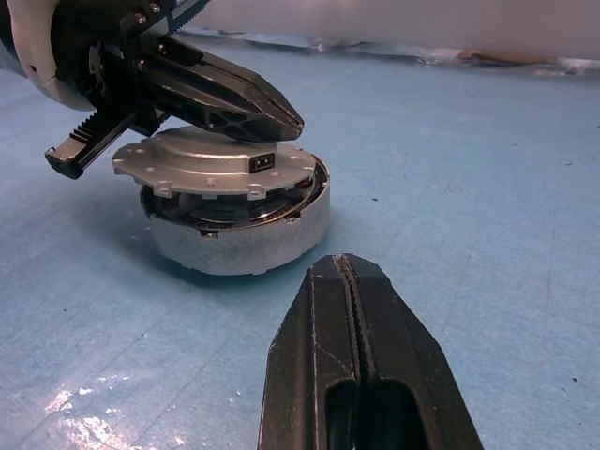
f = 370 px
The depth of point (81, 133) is 0.163 m.
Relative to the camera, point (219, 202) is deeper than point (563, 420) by 0.042 m.
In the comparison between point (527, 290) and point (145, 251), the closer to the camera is point (527, 290).
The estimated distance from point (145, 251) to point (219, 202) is 0.064 m.
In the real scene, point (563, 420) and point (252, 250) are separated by 0.130 m, point to point.
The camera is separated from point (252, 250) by 0.163 m.
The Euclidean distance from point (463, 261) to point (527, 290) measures 0.031 m.
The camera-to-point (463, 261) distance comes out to 0.190 m.
